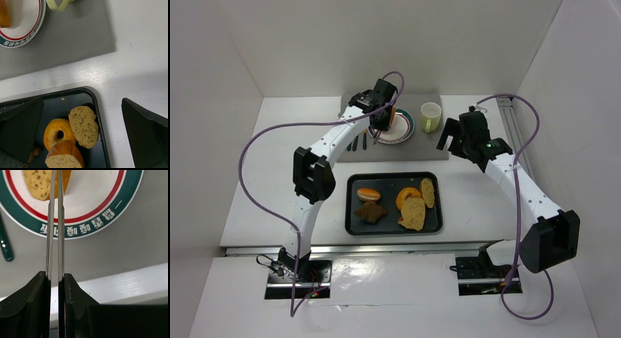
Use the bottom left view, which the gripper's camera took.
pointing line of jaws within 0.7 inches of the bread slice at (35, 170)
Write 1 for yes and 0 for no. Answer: 0
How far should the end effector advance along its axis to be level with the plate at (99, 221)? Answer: 10.8 centimeters
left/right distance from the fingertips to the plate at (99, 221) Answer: 5.5 centimeters to the right
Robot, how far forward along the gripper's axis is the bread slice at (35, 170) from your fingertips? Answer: 12.7 centimeters
